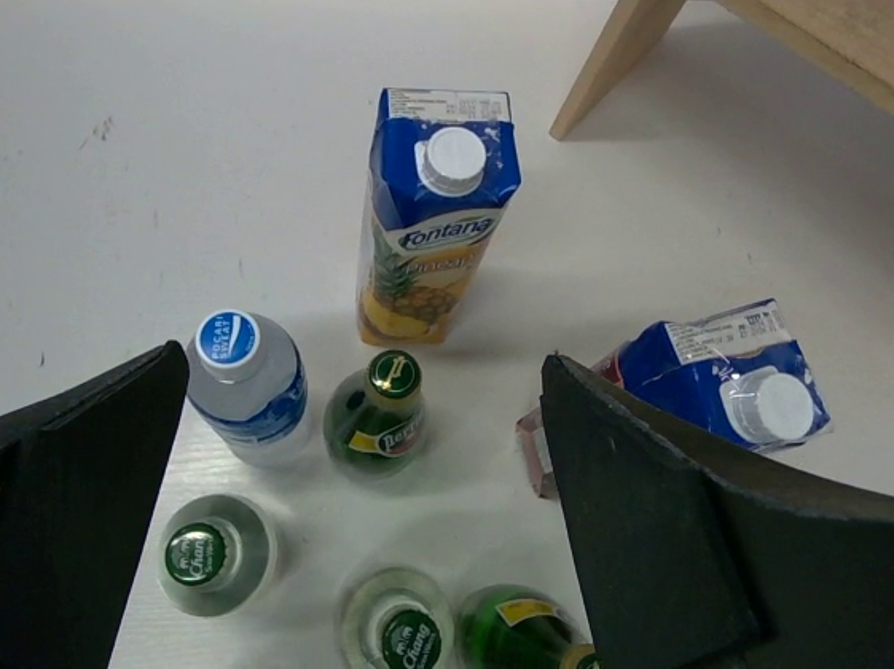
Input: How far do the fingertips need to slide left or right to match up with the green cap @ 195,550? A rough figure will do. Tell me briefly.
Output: About 8 cm left.
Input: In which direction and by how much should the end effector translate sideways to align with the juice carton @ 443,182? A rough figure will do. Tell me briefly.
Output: Approximately 3 cm right.
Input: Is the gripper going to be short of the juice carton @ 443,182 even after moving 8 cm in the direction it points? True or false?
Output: True
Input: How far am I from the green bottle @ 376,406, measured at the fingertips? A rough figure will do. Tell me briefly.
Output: Looks like 19 cm.
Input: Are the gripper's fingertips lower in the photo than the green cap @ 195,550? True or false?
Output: False.
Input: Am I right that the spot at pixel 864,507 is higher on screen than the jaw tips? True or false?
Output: False.
